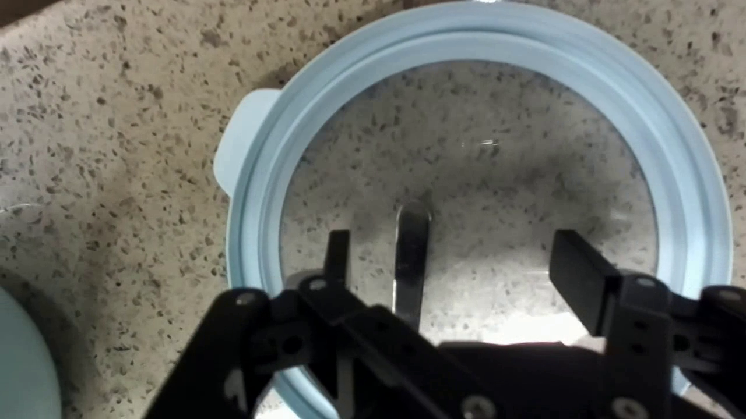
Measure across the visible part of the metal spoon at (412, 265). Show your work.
True span ≈ 1.3 cm
Edges: (394, 264), (425, 266)
Span in the image = √((425 − 394)² + (266 − 264)²) = 31 px
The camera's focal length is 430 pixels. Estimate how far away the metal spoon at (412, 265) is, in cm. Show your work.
Distance from the camera = focal length × true span ÷ span in the image = 430 × 1.3 ÷ 31 = 18.0 cm
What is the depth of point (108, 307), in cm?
19.4
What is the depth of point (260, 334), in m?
0.106
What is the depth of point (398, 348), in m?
0.087
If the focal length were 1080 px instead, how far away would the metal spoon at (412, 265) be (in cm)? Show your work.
Distance from the camera = focal length × true span ÷ span in the image = 1080 × 1.3 ÷ 31 = 45.3 cm
